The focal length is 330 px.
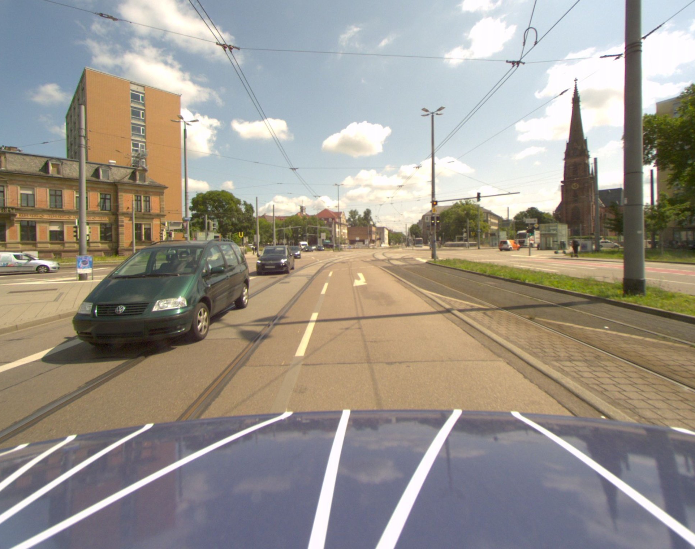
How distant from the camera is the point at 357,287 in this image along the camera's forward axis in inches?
515

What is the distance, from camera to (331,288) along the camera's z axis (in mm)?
12819

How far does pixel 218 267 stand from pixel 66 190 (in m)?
50.4

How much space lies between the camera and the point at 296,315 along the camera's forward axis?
320 inches

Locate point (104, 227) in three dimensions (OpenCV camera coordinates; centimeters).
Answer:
(-3414, -670, 4574)

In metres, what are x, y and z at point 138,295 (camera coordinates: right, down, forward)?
(-3.22, 0.31, 5.11)

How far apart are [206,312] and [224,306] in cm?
95

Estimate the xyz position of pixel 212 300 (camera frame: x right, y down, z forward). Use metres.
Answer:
(-2.49, 0.47, 6.16)

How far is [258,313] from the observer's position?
8.37 meters

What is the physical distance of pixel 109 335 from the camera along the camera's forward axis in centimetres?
465

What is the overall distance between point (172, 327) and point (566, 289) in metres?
11.1

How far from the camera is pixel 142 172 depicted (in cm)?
4794

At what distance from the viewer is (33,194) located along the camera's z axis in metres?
40.4

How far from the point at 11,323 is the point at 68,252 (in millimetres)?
46069

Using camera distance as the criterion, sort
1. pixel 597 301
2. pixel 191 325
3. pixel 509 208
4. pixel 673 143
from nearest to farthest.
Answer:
1. pixel 191 325
2. pixel 597 301
3. pixel 673 143
4. pixel 509 208

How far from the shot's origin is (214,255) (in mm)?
7113

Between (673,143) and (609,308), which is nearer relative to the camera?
(609,308)

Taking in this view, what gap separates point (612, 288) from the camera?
35.4 feet

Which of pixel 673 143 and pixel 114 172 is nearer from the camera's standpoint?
pixel 673 143

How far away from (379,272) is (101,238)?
44.9 metres

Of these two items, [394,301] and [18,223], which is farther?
[18,223]

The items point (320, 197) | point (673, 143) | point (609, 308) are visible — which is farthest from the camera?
point (673, 143)

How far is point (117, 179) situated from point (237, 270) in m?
50.9
